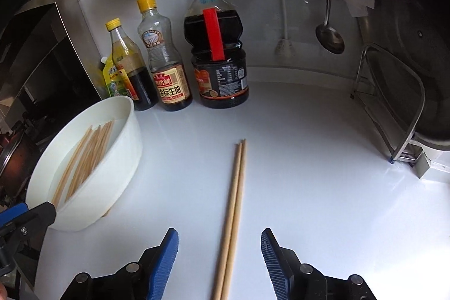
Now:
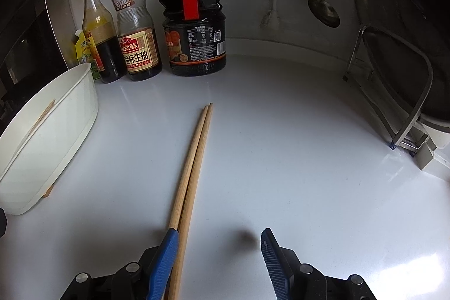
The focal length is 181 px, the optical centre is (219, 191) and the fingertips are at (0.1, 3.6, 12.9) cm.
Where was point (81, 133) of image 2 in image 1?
[133, 164]
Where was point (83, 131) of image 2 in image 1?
[134, 162]
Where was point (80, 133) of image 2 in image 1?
[133, 164]
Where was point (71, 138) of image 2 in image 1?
[127, 169]
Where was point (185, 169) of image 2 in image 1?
[231, 197]
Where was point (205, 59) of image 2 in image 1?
[232, 94]
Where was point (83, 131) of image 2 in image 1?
[135, 162]
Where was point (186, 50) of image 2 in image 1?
[216, 87]
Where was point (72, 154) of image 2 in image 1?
[127, 181]
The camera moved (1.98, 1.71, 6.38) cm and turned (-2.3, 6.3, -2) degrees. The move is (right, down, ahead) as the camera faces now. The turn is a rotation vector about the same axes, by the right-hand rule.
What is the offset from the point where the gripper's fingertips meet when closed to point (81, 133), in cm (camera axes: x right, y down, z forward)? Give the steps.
In image 1: (133, 164)
Lens distortion: too large to triangulate
Depth by eye ≈ 16.9 cm
Right of the camera ≈ -17.3 cm
Down from the camera ≈ -7.3 cm
Offset = (right, down, depth) − fingertips = (-17.3, -7.3, 16.9) − (0.1, 3.6, 12.9) = (-17.4, -10.9, 4.0) cm
Between the fingers? no
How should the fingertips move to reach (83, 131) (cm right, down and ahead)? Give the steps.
In image 1: (134, 162)
Lens distortion: too large to triangulate
Depth by eye ≈ 17.3 cm
Right of the camera ≈ -17.4 cm
Down from the camera ≈ -7.6 cm
Offset = (right, down, depth) − fingertips = (-17.4, -7.6, 17.3) − (0.1, 3.6, 12.9) = (-17.5, -11.2, 4.4) cm
Between the fingers? no
